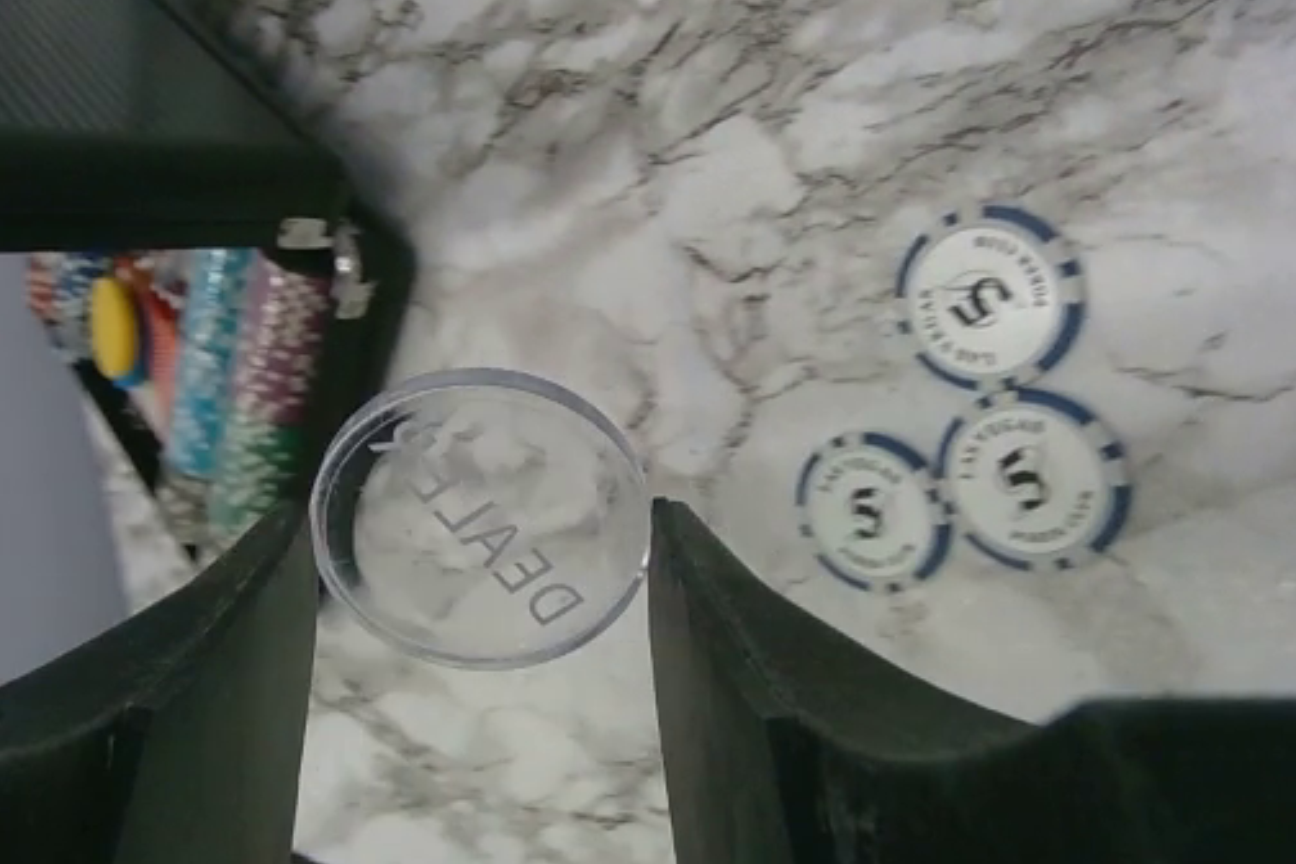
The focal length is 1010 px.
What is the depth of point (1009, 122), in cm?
20.9
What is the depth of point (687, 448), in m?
0.288
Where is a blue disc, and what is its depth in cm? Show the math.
Location: (991, 286)
Edge pixels: (924, 363), (1055, 232)
Apparent span = √((1055 − 924)² + (363 − 232)²) = 185 px
Physical span ≈ 3.9 cm
Depth = focal length × physical span ÷ apparent span = 1010 × 3.9 ÷ 185 = 21.3 cm
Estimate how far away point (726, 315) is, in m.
0.271
